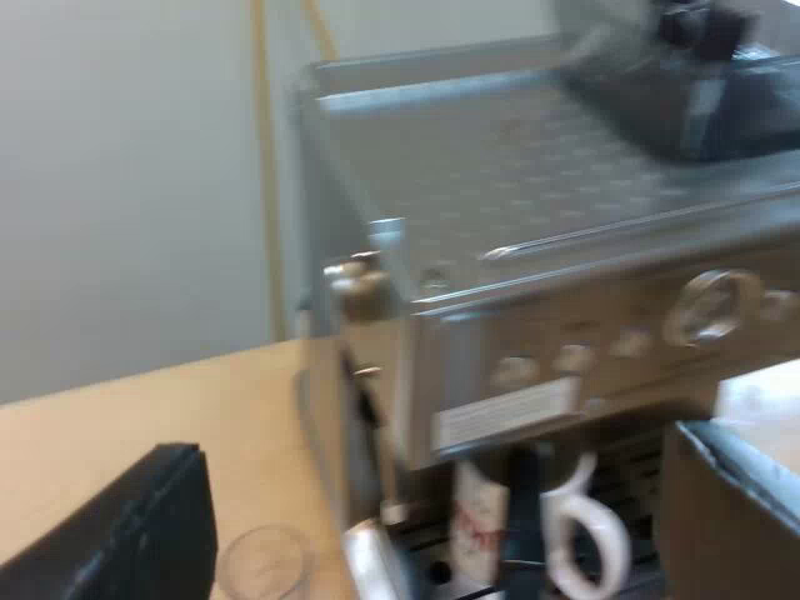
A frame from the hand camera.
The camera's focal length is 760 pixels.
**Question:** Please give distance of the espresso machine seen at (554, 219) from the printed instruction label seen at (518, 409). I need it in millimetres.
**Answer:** 90

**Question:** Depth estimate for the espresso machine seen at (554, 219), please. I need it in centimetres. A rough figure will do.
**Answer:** 35

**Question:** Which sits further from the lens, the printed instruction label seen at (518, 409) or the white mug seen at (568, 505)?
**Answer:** white mug

